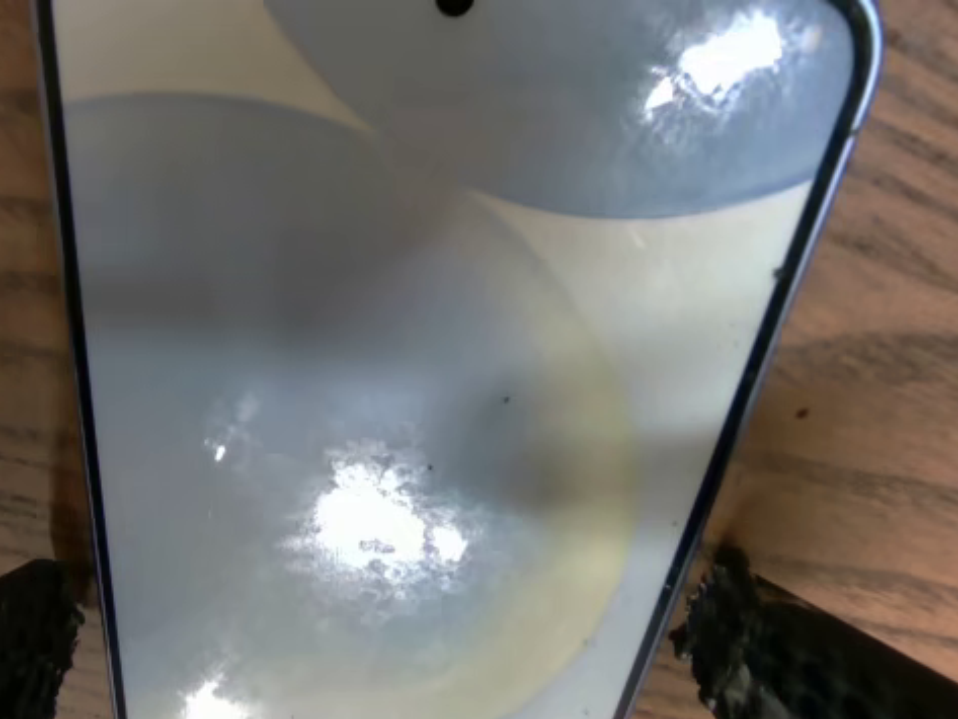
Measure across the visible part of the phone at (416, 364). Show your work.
True span ≈ 8.0 cm
Edges: (77, 364), (764, 364)
Span in pixels = 764 - 77 = 687 px
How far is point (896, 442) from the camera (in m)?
0.083
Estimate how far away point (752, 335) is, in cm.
7.0
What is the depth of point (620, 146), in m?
0.062
